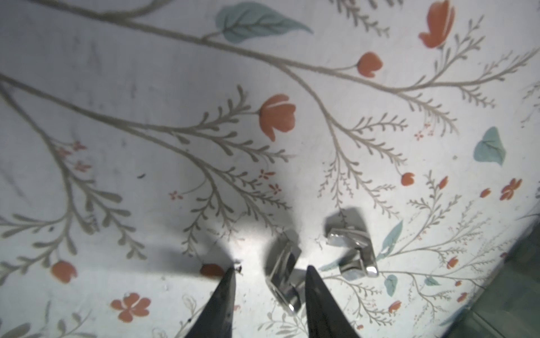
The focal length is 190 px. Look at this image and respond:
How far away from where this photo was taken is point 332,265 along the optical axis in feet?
0.365

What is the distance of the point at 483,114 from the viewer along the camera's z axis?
3.91 inches

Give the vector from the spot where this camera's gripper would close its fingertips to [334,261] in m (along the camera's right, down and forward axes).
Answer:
(0.038, 0.000, 0.017)

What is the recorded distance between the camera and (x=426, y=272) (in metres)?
0.139

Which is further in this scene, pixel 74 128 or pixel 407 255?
pixel 407 255

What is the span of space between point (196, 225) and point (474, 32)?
14.3 cm

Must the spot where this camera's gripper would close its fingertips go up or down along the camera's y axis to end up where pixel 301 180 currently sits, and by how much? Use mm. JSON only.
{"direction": "up", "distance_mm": 46}

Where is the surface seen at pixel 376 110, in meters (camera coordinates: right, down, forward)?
(0.047, -0.024, 0.083)

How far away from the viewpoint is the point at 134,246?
3.09 inches

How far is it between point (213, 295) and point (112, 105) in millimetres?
72

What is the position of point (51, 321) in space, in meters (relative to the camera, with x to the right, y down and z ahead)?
(-0.094, 0.061, 0.081)

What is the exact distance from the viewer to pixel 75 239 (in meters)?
0.072

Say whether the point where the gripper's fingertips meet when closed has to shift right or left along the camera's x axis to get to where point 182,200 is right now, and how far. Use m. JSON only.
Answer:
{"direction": "left", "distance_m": 0.035}

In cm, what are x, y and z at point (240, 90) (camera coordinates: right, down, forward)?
(-1.1, -2.6, 6.8)

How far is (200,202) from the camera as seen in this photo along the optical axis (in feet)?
0.258

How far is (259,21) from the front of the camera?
6.2cm

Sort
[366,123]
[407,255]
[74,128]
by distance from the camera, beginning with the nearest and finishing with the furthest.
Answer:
1. [74,128]
2. [366,123]
3. [407,255]

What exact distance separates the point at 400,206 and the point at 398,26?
0.273 ft

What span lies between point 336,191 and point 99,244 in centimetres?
10.3

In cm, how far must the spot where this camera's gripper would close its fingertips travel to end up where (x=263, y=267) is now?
0.7

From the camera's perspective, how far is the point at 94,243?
74 millimetres

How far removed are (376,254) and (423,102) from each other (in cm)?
8.4

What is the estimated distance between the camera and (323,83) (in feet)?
0.243

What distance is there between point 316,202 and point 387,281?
0.090 metres

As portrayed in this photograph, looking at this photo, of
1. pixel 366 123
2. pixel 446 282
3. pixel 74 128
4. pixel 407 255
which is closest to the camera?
pixel 74 128

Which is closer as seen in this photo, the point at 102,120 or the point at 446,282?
the point at 102,120
